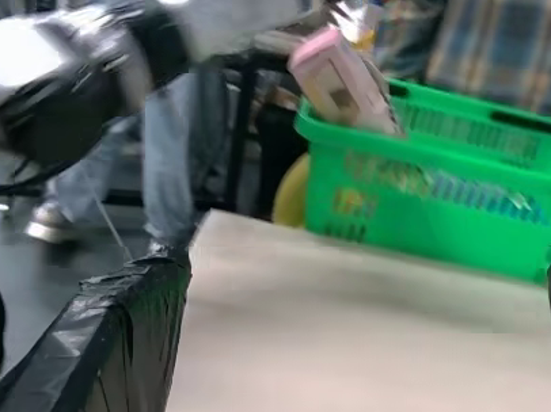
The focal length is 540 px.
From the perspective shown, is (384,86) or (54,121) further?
(384,86)

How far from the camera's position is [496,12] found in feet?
2.835

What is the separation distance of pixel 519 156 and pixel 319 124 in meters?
0.382

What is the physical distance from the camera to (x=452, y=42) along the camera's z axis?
0.907m

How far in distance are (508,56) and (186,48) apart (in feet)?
2.239

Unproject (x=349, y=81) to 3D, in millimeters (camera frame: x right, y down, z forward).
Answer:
(74, -121, 528)

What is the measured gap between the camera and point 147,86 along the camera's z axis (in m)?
0.363

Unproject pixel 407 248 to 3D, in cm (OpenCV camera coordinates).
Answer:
(14.7, 4.7, 58.2)

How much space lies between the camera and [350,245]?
22.71 inches

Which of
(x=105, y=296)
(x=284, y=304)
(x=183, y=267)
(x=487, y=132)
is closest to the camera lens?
(x=105, y=296)

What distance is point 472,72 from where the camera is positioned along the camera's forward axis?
35.19 inches

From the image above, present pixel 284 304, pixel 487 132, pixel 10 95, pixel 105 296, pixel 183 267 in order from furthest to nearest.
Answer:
pixel 487 132 > pixel 284 304 > pixel 10 95 > pixel 183 267 > pixel 105 296

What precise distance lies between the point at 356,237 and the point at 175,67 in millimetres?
299

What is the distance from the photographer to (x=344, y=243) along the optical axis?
0.580 m

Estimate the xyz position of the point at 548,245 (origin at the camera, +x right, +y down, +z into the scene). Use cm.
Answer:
(29.0, 4.2, 54.7)

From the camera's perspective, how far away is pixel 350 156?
0.558m

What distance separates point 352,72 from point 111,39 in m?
0.256

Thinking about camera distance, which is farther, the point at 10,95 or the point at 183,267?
the point at 10,95

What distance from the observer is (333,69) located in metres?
0.522

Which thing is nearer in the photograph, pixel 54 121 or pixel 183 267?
pixel 183 267

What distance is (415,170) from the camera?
0.549m

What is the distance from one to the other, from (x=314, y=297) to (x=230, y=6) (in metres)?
0.249

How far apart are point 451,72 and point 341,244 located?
48.9cm
